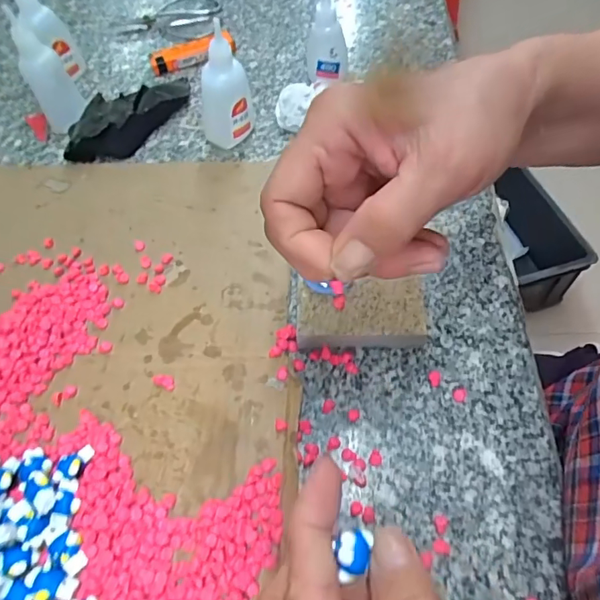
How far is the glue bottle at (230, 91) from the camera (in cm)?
35.2
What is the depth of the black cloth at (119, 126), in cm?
39.7
